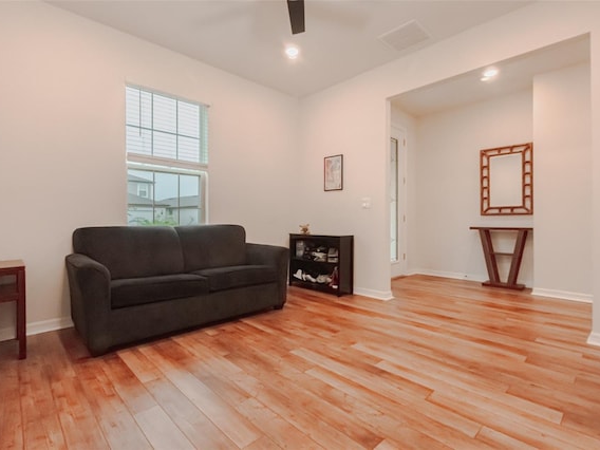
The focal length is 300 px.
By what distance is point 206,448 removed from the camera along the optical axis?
1.31 meters

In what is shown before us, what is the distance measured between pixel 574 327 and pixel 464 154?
3.18m

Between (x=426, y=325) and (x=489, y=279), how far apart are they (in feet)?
7.93

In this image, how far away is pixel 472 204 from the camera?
4.92m

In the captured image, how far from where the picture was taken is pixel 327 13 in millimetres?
2793

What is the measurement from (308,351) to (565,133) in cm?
417

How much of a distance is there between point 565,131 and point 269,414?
4669 millimetres

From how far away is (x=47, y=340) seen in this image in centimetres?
252

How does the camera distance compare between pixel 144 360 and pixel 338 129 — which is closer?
pixel 144 360

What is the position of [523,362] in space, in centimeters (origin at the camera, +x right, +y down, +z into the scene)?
(153, 94, 205)

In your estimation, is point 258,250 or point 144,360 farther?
point 258,250

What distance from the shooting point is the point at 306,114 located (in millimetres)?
4741

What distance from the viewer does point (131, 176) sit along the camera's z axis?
3.28 meters

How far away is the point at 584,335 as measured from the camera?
249 centimetres

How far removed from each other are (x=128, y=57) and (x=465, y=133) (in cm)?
489

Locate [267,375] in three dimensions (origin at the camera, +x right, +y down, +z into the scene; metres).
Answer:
(-0.20, 0.95, 1.93)

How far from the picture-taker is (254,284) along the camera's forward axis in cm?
310

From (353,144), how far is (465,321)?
8.24ft

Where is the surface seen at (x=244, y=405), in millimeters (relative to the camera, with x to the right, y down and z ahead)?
(-291, 953, 1616)

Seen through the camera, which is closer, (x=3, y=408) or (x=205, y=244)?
(x=3, y=408)

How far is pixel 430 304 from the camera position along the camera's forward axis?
3506 mm

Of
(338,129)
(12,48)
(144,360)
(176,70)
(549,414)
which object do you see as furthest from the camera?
(338,129)

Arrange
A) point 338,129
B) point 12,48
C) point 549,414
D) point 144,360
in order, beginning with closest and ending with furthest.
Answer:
point 549,414, point 144,360, point 12,48, point 338,129
